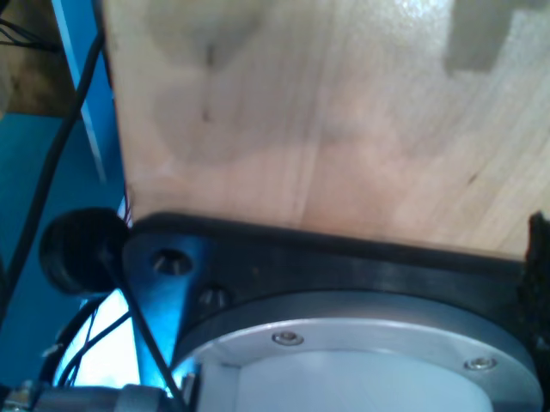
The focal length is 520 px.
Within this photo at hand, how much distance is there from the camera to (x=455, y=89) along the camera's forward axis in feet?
0.286

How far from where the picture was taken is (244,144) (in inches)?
3.88

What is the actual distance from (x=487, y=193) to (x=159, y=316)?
86 mm

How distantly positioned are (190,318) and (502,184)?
0.275ft

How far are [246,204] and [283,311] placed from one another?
0.037 meters

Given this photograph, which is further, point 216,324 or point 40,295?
point 40,295

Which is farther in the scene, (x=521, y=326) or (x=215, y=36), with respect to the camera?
(x=521, y=326)

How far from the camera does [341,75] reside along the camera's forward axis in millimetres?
86

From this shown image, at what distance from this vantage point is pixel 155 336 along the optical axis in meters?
0.146

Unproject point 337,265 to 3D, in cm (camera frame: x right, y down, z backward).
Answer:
(1.5, 1.3, -11.8)

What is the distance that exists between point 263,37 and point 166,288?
70mm

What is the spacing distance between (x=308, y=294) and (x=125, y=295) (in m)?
0.045

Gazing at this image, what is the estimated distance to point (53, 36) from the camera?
71.9 centimetres

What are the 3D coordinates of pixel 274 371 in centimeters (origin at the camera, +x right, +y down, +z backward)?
(0.0, 4.4, -14.2)

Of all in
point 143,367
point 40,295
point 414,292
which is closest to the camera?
point 414,292

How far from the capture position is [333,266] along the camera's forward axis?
0.388 ft

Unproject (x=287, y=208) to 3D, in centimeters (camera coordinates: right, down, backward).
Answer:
(0.3, 0.0, -11.1)

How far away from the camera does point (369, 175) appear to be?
0.336 ft

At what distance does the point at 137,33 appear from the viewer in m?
0.084

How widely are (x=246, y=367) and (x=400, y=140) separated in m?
0.084

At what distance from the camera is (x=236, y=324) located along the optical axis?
5.50 inches

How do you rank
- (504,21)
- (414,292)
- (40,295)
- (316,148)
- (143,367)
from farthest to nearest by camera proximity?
(40,295), (143,367), (414,292), (316,148), (504,21)
